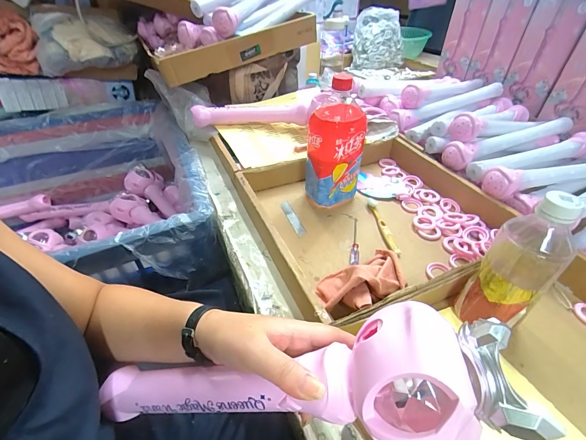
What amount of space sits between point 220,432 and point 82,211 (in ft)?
2.762

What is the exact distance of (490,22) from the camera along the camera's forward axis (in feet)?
2.580

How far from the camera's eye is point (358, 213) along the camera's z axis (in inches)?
21.66

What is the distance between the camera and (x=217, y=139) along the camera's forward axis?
0.641 m

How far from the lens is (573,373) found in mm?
337

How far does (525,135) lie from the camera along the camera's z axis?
0.608 meters

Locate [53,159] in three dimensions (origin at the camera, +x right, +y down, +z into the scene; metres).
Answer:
(-0.690, -0.175, 0.864)

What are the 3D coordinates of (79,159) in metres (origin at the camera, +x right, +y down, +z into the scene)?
(-0.638, -0.181, 0.898)

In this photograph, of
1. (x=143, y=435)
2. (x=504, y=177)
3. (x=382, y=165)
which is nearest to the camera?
(x=143, y=435)

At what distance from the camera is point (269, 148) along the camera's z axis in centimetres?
62.9

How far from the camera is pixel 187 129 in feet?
2.307

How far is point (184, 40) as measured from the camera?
0.661 m

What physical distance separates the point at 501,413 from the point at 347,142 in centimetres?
38.8

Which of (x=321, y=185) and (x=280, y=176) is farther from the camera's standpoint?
(x=280, y=176)

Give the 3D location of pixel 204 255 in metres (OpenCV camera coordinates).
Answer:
(-0.171, 0.069, 0.577)

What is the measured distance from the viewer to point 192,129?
2.262 ft

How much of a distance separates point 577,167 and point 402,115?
33.2 cm

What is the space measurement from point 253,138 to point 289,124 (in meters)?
0.096

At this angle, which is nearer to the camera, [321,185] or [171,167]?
[321,185]

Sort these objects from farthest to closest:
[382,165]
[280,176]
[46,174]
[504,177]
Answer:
[46,174] > [382,165] > [280,176] > [504,177]

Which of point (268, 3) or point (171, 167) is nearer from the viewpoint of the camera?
point (268, 3)

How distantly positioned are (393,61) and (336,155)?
945mm

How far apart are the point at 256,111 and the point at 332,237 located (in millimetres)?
351
